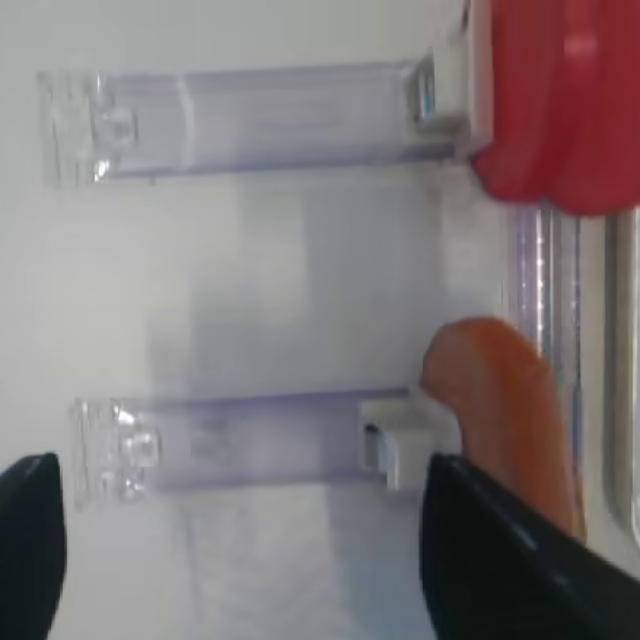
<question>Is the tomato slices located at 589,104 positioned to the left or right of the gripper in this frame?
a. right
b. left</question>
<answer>a. right</answer>
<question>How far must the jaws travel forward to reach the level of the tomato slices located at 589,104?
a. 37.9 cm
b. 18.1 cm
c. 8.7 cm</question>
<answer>c. 8.7 cm</answer>
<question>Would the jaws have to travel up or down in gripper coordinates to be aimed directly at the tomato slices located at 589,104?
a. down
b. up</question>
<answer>b. up</answer>
